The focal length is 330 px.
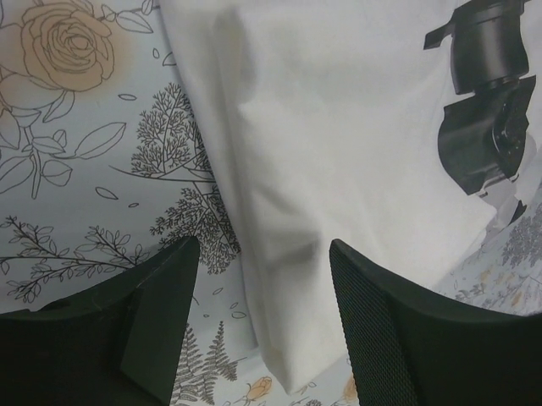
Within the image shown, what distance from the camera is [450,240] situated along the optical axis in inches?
7.36

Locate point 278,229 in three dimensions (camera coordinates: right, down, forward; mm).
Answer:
(6, 10, 144)

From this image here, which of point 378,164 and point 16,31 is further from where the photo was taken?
point 378,164

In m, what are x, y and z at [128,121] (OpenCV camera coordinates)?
(-0.050, -0.031, 0.122)

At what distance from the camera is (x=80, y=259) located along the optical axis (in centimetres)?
13.0

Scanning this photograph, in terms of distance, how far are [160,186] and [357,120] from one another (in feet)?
0.30

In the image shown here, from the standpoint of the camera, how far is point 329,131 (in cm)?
14.1

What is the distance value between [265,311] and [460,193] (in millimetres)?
125

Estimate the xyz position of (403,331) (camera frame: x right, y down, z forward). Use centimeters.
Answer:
(3.0, 2.7, 7.1)

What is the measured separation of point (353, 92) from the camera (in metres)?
0.14

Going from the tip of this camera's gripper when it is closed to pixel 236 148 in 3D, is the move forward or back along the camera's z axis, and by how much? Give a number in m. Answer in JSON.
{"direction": "back", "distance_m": 0.020}

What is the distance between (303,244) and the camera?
5.93 inches

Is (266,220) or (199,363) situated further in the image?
(199,363)

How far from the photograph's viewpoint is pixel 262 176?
0.13 metres

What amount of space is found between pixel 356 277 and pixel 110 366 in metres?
0.07

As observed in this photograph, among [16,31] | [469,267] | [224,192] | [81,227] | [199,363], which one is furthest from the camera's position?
[469,267]

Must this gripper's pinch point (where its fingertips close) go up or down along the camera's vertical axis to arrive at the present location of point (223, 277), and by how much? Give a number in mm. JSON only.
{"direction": "down", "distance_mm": 19}

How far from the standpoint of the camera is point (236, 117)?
0.395 feet

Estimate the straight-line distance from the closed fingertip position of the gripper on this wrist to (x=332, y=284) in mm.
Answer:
44

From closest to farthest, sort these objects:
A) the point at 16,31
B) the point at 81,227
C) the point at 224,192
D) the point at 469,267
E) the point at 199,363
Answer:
1. the point at 16,31
2. the point at 81,227
3. the point at 224,192
4. the point at 199,363
5. the point at 469,267

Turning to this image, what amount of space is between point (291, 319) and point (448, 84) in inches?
5.67

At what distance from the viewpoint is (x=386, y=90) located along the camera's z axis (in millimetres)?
147

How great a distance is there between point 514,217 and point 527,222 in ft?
0.46

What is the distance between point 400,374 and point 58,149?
0.12 meters

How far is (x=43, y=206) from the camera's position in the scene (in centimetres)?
11.7

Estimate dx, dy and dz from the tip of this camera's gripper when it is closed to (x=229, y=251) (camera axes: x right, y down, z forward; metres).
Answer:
(-0.016, 0.005, 0.017)

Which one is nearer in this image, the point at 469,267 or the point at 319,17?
the point at 319,17
